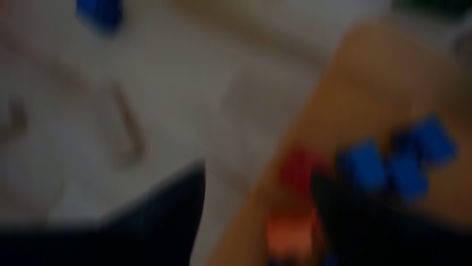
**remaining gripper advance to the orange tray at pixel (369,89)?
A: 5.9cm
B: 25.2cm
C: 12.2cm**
C

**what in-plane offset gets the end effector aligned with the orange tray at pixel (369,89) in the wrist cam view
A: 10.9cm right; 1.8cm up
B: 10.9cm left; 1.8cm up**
A

